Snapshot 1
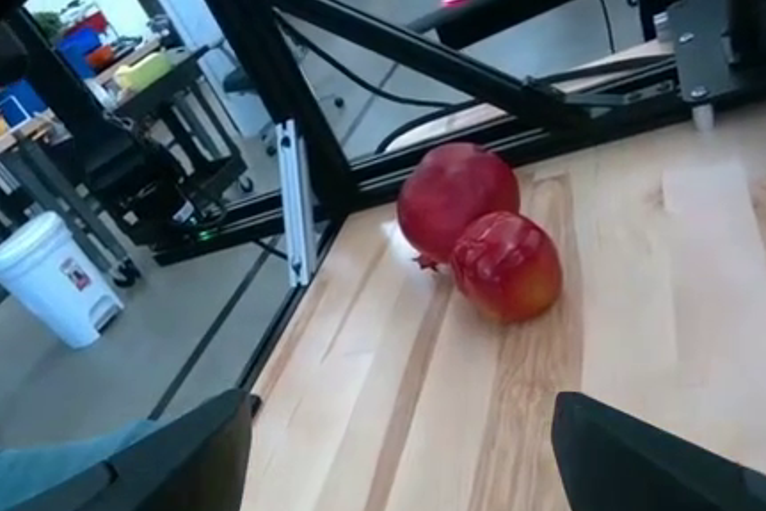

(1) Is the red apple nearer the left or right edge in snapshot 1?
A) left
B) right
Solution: B) right
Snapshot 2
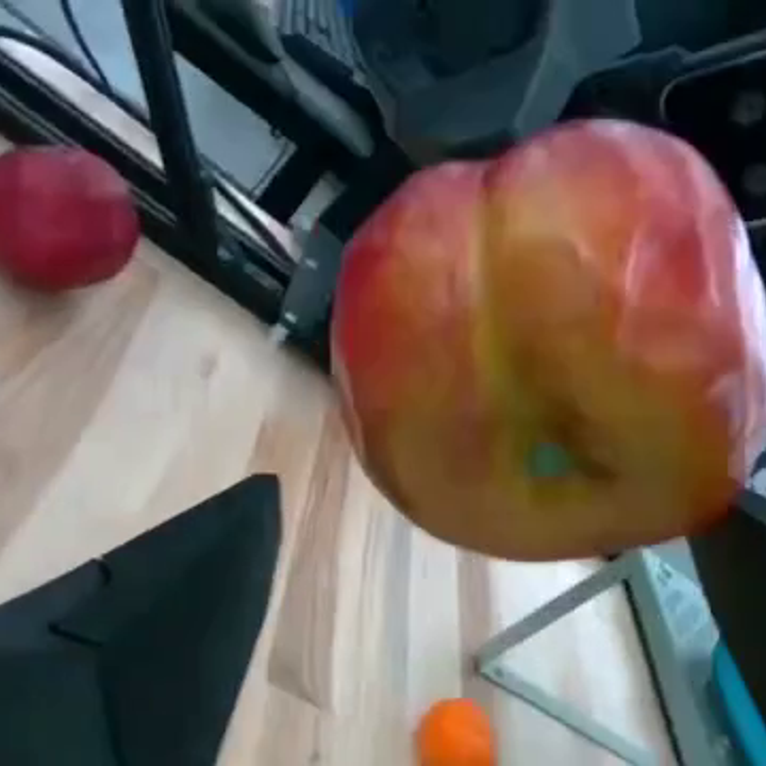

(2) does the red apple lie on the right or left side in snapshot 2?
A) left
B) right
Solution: B) right
